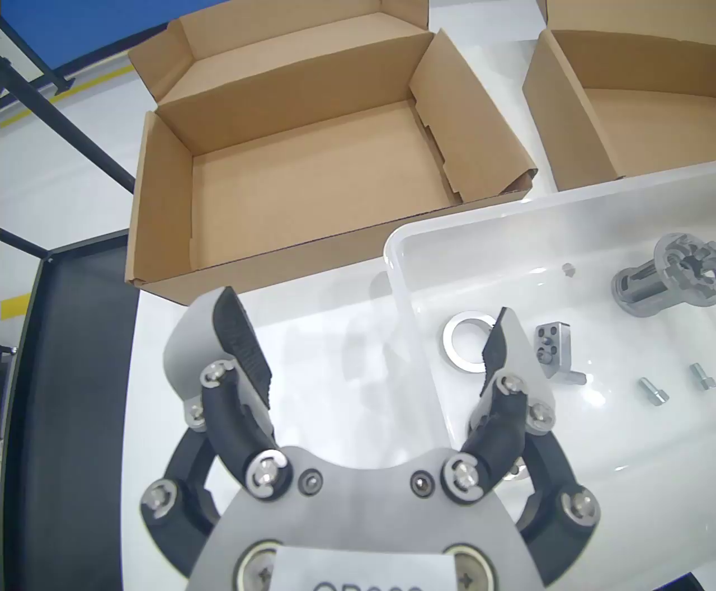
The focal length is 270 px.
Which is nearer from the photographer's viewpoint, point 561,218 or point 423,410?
point 561,218

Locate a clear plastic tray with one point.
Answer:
[403,291]

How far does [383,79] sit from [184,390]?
36.5 centimetres

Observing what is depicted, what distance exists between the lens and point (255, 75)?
27.0cm

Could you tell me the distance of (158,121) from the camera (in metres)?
0.278

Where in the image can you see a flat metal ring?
(451,344)

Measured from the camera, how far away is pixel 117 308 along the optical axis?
33.8 cm

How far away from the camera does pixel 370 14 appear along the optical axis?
357mm

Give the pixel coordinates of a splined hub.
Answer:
(667, 276)

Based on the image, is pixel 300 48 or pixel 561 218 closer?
pixel 561 218

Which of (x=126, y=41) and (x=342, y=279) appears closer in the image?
(x=342, y=279)

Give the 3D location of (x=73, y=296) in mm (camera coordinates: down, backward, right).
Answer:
(-1, -358, -405)

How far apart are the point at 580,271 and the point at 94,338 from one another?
54.8 centimetres

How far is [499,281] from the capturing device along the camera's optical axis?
0.769 feet

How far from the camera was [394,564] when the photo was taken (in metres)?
0.047

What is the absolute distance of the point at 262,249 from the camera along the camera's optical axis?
27.8 centimetres

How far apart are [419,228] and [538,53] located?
0.932ft

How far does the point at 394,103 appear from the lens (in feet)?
1.059

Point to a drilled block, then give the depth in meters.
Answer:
(551, 344), 0.201 meters

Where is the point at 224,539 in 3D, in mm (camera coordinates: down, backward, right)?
(50, -52, -28)

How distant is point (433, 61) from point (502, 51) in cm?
14.8
